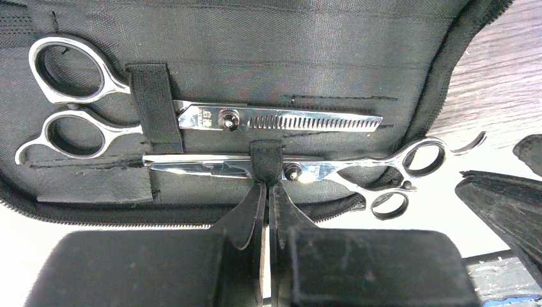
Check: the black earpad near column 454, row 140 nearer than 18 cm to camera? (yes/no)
Not in this picture
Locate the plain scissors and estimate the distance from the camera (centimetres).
column 307, row 171, 14.2 cm
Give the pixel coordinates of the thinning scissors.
column 280, row 121
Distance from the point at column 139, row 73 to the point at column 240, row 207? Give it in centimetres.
6.7
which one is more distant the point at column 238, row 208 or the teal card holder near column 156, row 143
Can't see any teal card holder
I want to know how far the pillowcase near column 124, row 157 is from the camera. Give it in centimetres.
Not in frame
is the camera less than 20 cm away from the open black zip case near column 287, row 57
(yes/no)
Yes
